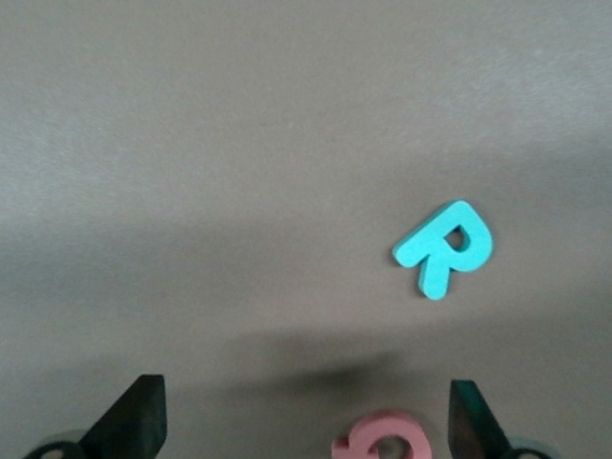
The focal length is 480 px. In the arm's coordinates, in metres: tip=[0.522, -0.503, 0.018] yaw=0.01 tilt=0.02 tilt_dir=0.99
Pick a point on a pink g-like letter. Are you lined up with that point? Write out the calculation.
Pink g-like letter: pixel (382, 453)
Going straight down, the gripper lands at: (311, 372)
Offset right in the image ≈ 0.028 m
Offset up in the image ≈ -0.034 m
Image right, in the arm's axes = (cos(yaw), sin(yaw)) = (cos(0.01), sin(0.01)) = (1.000, 0.010)
Image up, in the arm's axes = (-sin(yaw), cos(yaw)) = (-0.010, 1.000)
Move = offset right * image right + offset up * image up = 0.028 * (1.000, 0.010) + (-0.034) * (-0.010, 1.000) = (0.028, -0.034) m
Goal = tip + move = (0.522, -0.503) + (0.028, -0.034) = (0.550, -0.537) m
Distance to move = sqrt(0.028^2 + (-0.034)^2) = 0.044 m
Lined up (within 0.02 m)? 0.044 >= 0.02, so no
